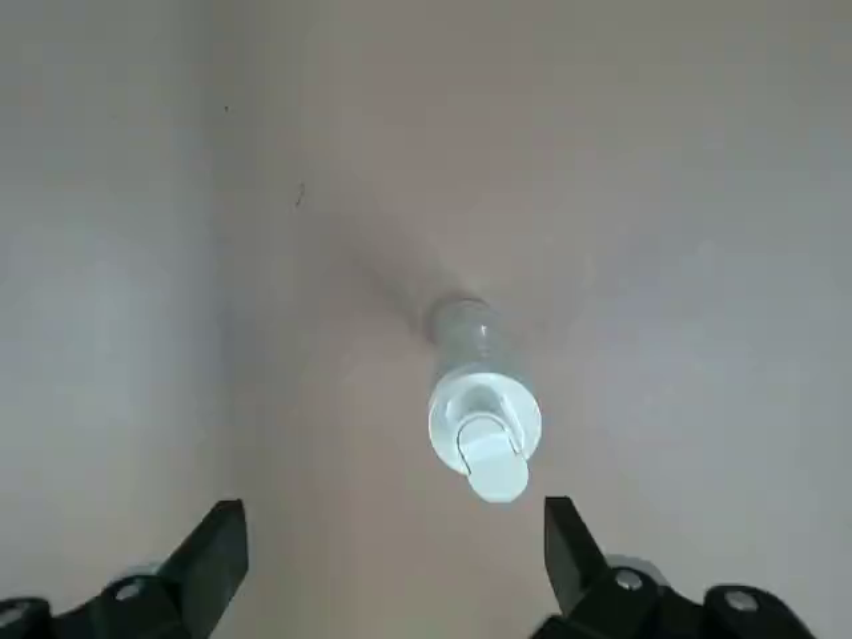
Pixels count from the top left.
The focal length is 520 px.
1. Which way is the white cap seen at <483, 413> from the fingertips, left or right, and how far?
3.5 cm right.
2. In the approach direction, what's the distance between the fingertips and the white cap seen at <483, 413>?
9.1 cm.
